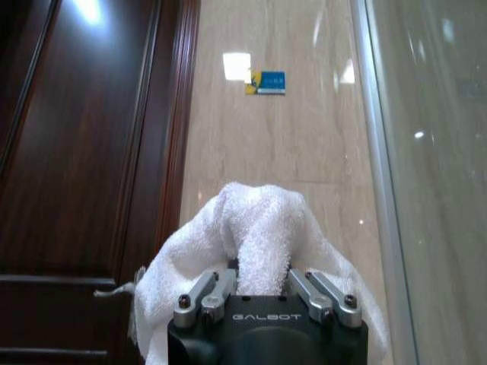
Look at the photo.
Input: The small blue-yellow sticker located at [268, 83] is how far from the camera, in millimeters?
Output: About 731 millimeters
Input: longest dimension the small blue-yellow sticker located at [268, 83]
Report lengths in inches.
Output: About 3.9 inches
